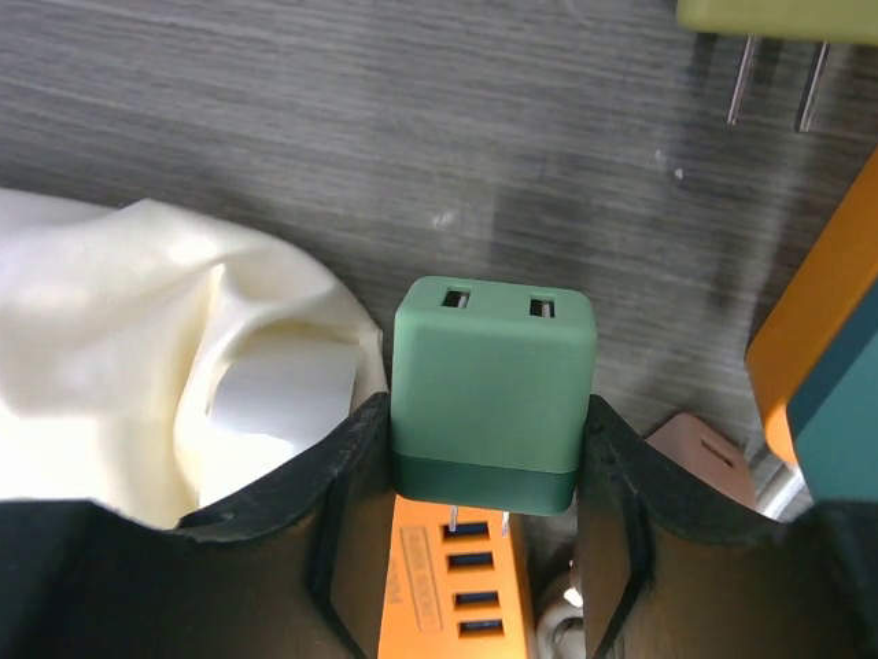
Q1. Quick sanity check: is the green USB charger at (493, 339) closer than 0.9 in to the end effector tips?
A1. No.

